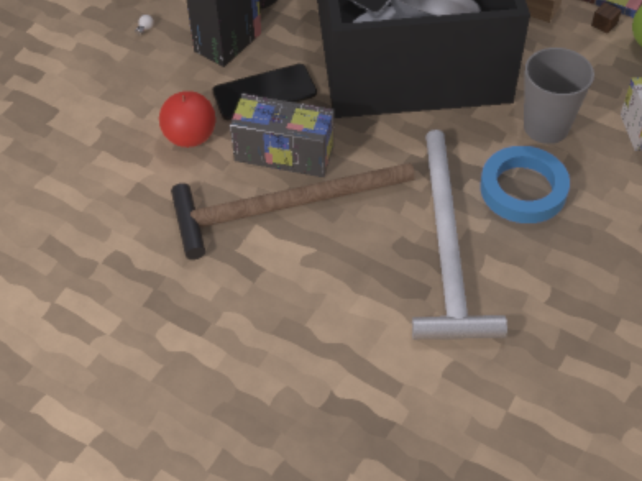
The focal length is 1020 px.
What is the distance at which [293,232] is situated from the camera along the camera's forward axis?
135.1cm

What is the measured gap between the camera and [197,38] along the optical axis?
1518 millimetres

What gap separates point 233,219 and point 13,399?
14.14 inches

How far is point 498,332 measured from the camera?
4.064 ft

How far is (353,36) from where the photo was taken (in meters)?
1.340

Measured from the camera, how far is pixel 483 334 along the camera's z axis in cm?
124.0

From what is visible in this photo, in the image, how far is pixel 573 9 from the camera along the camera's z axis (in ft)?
5.220

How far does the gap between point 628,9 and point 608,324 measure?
559 millimetres

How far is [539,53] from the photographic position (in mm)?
1382

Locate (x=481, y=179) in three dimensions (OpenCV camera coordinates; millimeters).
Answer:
(214, -81, 1373)

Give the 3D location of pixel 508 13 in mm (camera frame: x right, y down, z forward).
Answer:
(245, -298, 1341)

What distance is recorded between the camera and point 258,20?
1.544m

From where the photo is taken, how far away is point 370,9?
5.123ft

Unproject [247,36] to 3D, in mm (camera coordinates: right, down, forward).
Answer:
(-113, -311, 1540)
